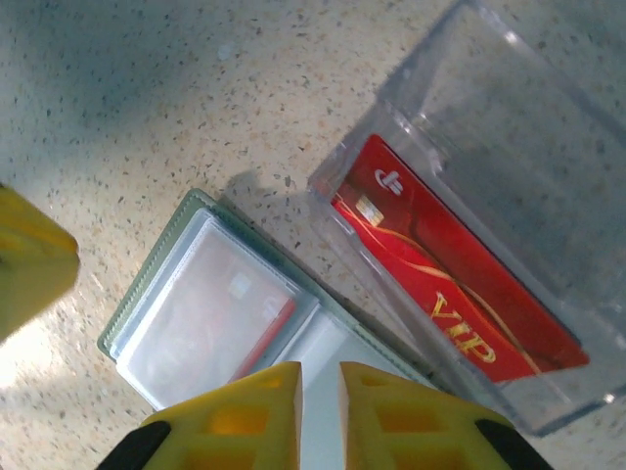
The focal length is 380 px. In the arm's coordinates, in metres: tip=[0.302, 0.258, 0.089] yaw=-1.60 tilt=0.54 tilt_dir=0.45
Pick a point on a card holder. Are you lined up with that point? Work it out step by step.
Card holder: pixel (196, 313)
Going straight down, the gripper lands at: (366, 321)
Error right in the image ~ -0.078 m
Error up in the image ~ 0.002 m
Image right, in the arm's axes = (cos(yaw), sin(yaw)) = (cos(-1.60), sin(-1.60)) = (-0.029, -1.000)
Image up, in the arm's axes = (-sin(yaw), cos(yaw)) = (1.000, -0.029)
Move = error right * image right + error up * image up = -0.078 * (-0.029, -1.000) + 0.002 * (1.000, -0.029) = (0.004, 0.078) m
Goal = tip + move = (0.302, 0.258) + (0.004, 0.078) = (0.306, 0.336) m
Length of the move = sqrt(0.004**2 + 0.078**2) = 0.078 m
Lined up (within 0.02 m)? 0.078 >= 0.02, so no
